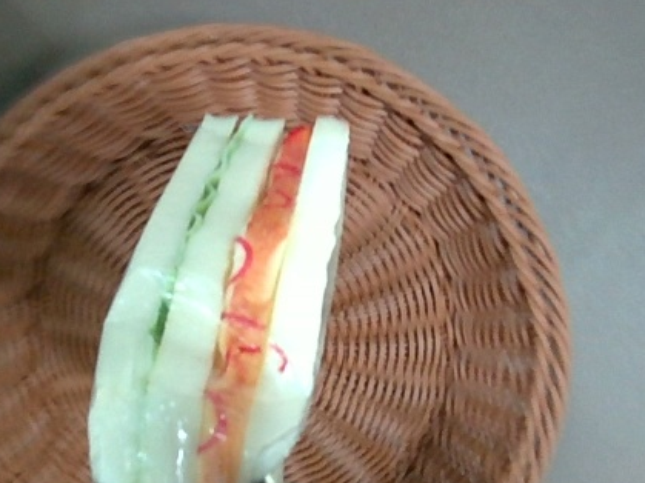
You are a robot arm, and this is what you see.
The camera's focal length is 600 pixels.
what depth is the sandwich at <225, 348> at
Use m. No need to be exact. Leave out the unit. 0.13
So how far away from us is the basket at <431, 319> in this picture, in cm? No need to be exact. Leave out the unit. 31
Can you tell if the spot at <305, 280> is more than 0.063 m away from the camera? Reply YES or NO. YES
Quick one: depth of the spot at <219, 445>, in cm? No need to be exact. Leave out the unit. 12
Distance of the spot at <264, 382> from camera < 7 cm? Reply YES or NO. NO
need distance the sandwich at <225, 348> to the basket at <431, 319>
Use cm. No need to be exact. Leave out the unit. 19
